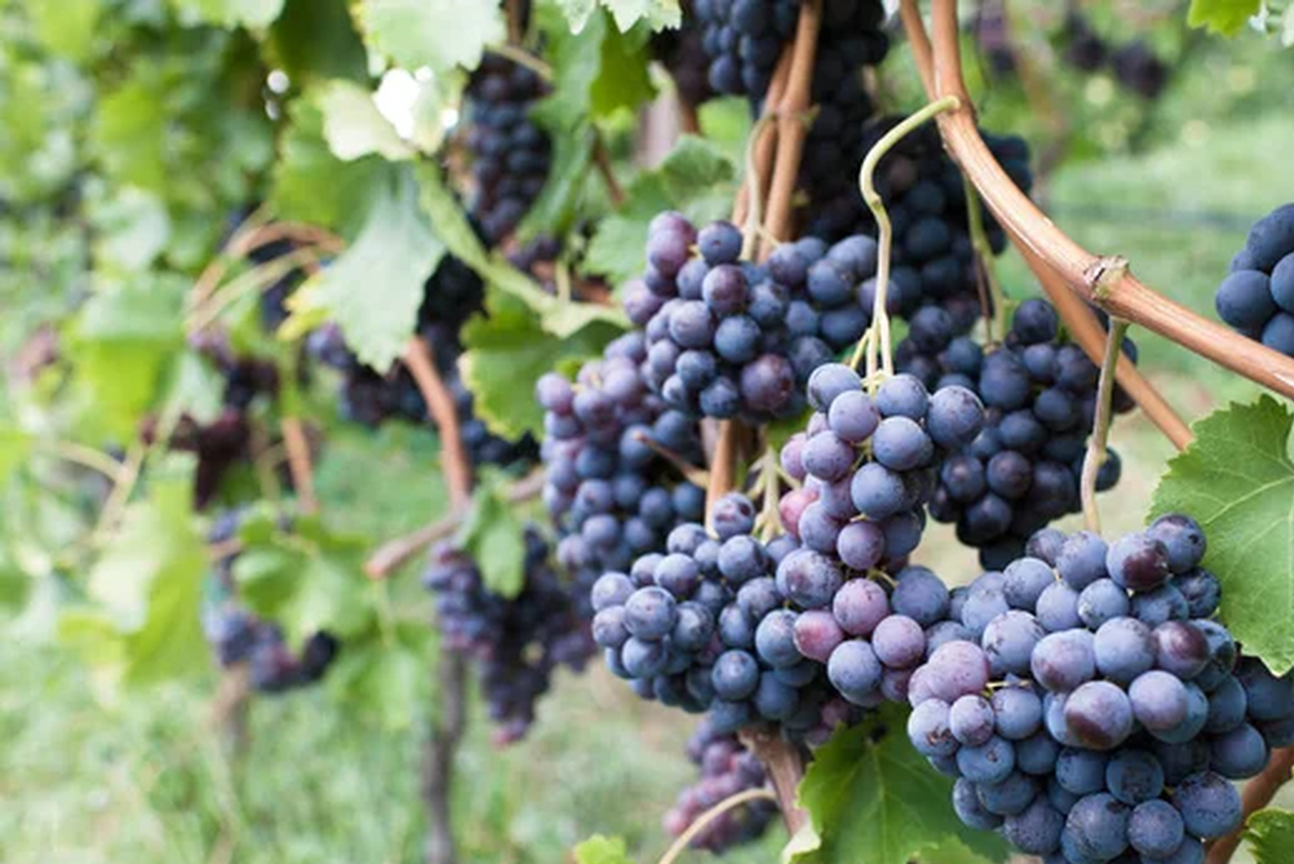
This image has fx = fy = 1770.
[request] For this image, determine the depth of the grape leaf near (1287, 532). I need it in mm.
[reply] about 464 mm
[request] Exceeds 200 mm in width: the grape bunch near (1095, 704)? Return a boolean.
[reply] false
[request] Which is closest to the camera between the grape bunch near (1095, 704) and the grape stem near (887, 219)?
[reply] the grape bunch
